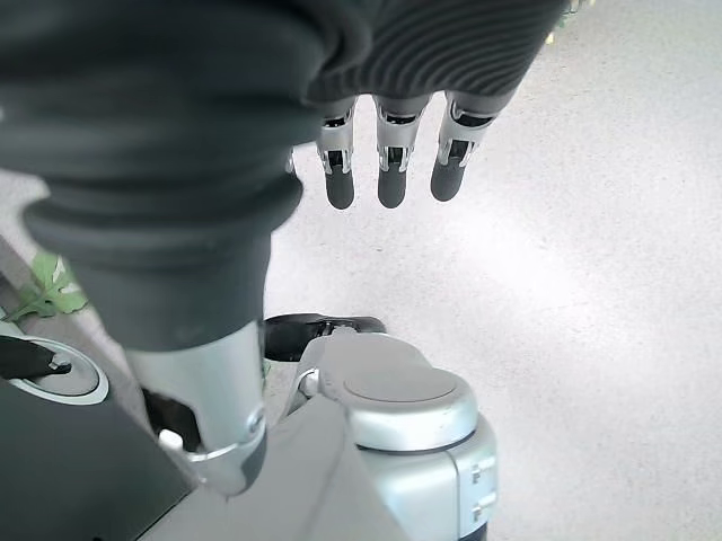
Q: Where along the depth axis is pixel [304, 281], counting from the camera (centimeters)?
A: That's 54.6 centimetres.
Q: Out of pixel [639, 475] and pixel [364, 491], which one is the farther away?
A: The farther one is pixel [639, 475].
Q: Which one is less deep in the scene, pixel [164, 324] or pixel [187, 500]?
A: It's pixel [164, 324].
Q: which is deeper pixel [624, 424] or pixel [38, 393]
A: Pixel [624, 424] sits farther back.
